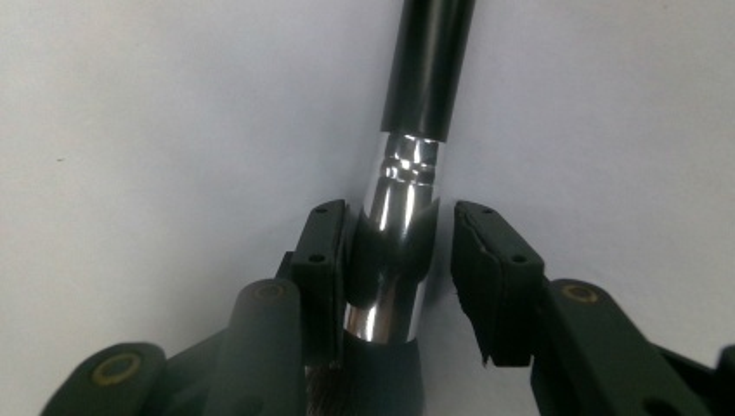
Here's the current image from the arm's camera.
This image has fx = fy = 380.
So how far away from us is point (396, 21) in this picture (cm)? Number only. 9.8
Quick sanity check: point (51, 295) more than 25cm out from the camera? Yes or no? no
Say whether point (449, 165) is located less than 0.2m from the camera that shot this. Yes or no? yes
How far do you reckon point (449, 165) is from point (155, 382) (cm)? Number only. 8.3
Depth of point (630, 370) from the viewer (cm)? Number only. 4.9
